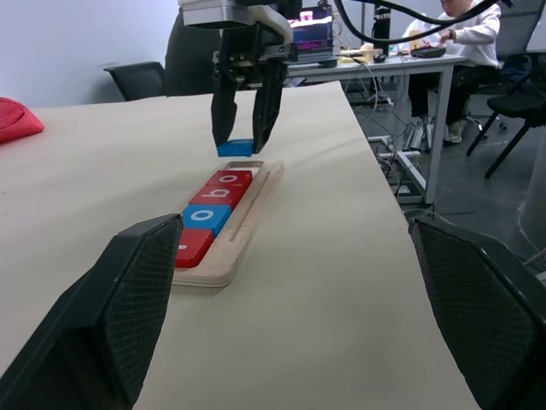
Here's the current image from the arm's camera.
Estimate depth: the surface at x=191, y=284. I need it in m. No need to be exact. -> The surface at x=191, y=284 has a depth from the camera of 0.17 metres.
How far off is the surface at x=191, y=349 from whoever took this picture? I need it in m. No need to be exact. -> The estimated depth of the surface at x=191, y=349 from the camera is 0.13 metres.
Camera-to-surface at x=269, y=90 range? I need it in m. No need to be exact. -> The surface at x=269, y=90 lies at roughly 0.28 metres from the camera.
